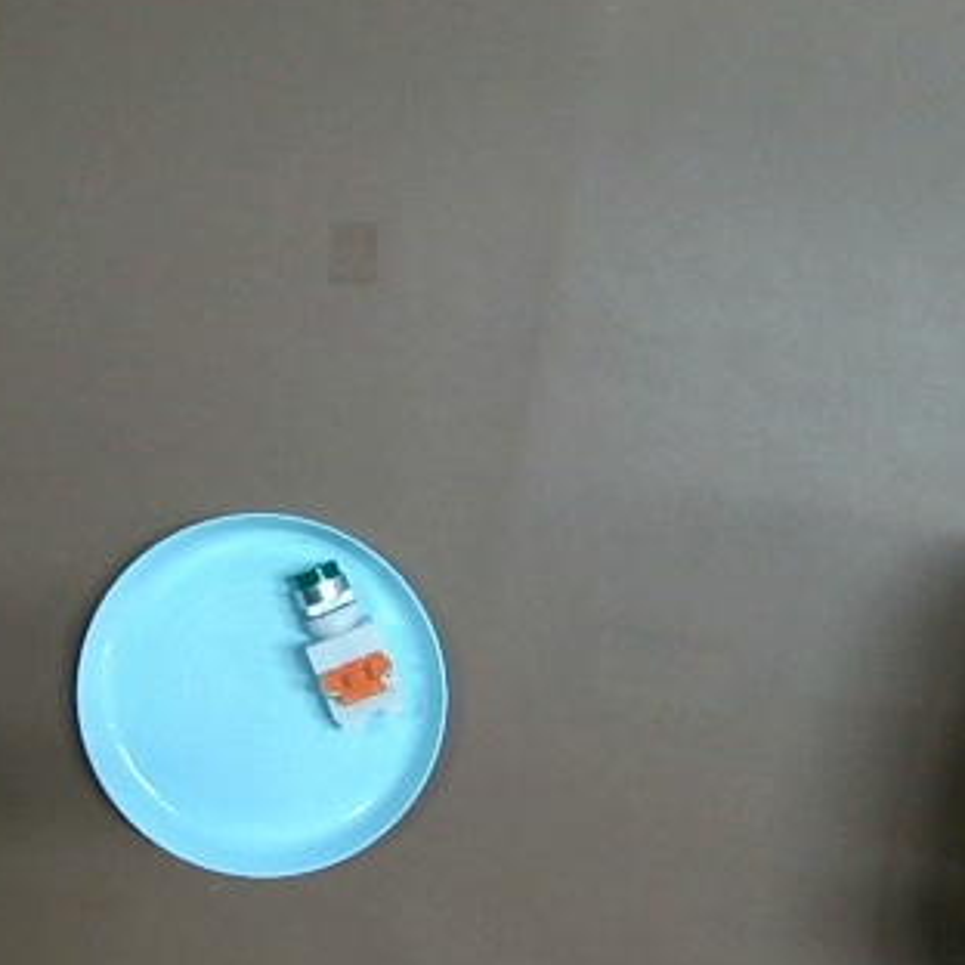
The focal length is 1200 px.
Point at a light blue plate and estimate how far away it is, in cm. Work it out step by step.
Location: (218, 746)
Endpoints: (78, 695), (446, 695)
Size in pixels = 446 − 78 = 368 px
Real size ≈ 18.4 cm
Distance = focal length × real size ÷ size in pixels = 1200 × 18.4 ÷ 368 = 60.0 cm
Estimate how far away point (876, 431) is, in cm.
58.5
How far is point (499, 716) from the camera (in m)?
0.609
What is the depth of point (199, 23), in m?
0.571
